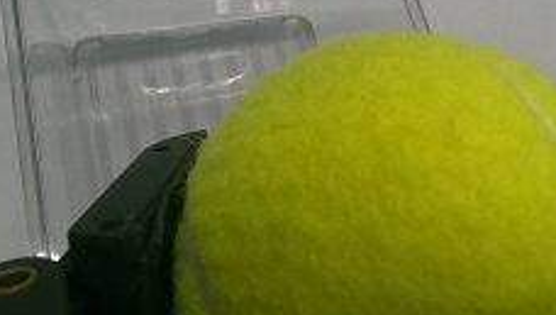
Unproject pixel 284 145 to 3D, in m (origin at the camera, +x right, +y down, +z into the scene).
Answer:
(0.001, -0.001, 0.056)

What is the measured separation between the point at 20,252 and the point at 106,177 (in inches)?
1.40

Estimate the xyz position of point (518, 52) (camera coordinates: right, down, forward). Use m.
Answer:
(0.110, -0.048, 0.233)

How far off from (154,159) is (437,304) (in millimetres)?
58

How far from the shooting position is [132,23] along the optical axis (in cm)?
21.1

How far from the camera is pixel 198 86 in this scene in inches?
8.15

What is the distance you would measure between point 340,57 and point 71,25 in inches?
6.75

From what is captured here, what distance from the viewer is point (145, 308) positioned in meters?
0.073

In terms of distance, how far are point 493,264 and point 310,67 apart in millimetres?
30

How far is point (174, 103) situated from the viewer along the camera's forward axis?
20.4 centimetres

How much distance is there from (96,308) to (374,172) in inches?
1.74

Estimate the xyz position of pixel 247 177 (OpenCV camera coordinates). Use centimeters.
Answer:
(-0.3, 0.2, 5.8)

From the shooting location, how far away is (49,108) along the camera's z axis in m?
0.197

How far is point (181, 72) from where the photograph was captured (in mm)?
208

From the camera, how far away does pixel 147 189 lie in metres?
0.082

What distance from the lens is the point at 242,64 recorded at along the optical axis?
0.212 metres

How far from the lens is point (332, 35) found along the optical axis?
0.222 m

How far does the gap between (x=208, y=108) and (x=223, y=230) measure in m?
0.149
